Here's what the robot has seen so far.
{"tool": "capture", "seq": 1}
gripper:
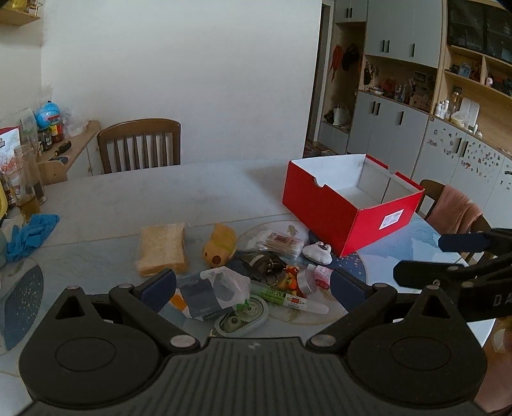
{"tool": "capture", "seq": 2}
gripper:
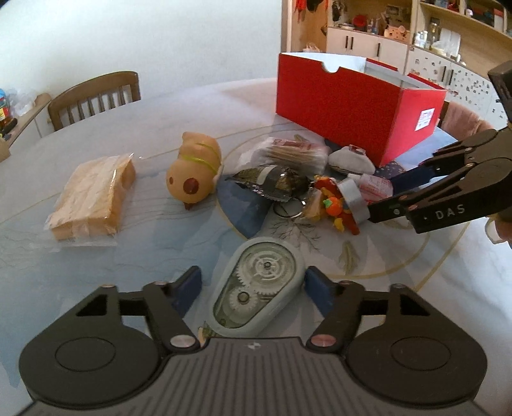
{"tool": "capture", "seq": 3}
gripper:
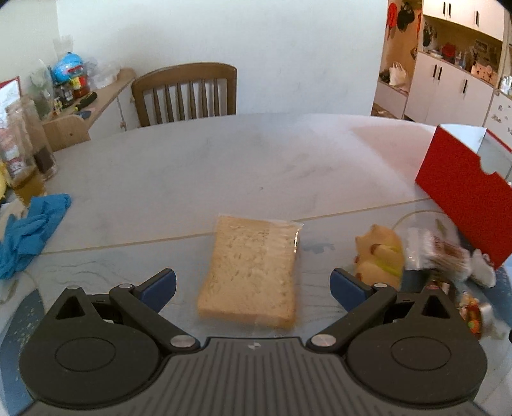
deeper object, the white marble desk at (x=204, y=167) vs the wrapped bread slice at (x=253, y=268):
the white marble desk
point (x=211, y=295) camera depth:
0.180 m
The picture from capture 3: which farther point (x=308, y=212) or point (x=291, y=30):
point (x=291, y=30)
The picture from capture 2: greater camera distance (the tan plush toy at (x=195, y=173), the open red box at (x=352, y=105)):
the open red box
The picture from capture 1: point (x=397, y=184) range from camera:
0.530 m
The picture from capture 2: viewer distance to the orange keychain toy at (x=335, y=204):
0.185 m
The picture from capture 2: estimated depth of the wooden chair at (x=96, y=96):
0.810 m
